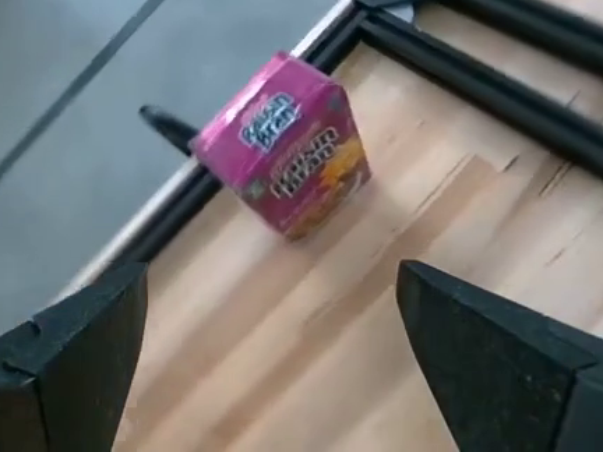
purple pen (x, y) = not in this picture
